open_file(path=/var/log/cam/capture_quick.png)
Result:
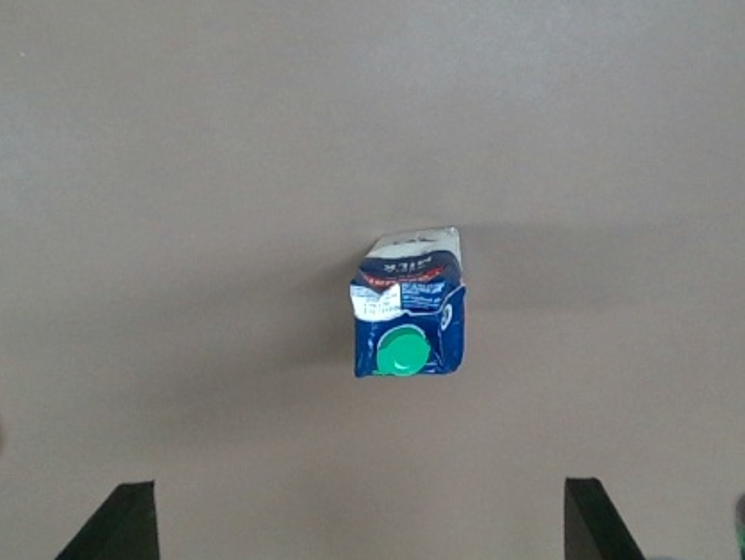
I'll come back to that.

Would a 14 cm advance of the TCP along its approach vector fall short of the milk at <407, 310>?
Yes.

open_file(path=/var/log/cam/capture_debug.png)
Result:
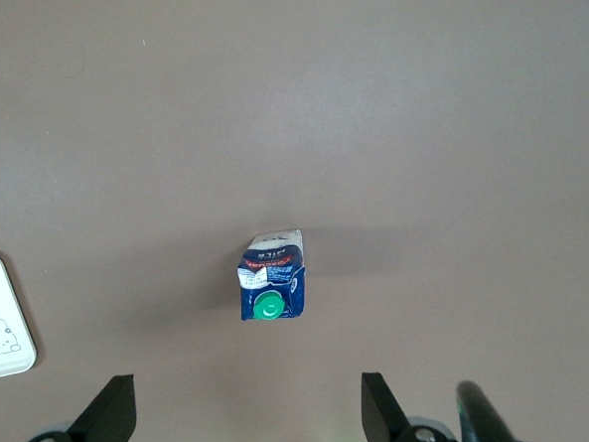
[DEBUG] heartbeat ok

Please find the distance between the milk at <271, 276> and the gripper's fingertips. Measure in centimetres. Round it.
That's about 26 cm.

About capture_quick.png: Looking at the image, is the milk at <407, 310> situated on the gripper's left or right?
Right, no doubt.

